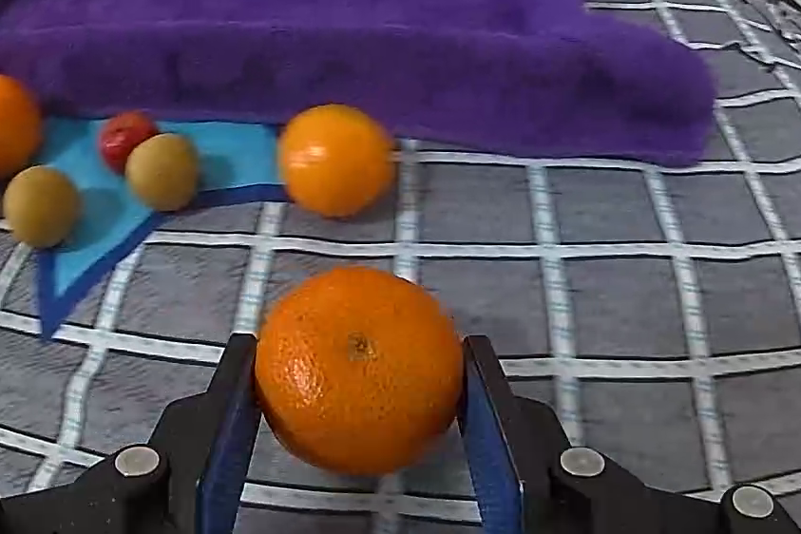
Determine the physical width of the round orange located at column 360, row 354.
38 millimeters
What's the depth of the small red fruit in this frame?
190 millimeters
Is it the round orange located at column 360, row 354 or the grey checked cloth that's farther from the camera?
The grey checked cloth
Estimate the true distance between the round orange located at column 360, row 354 and the grey checked cloth located at column 746, row 316.
123 millimeters
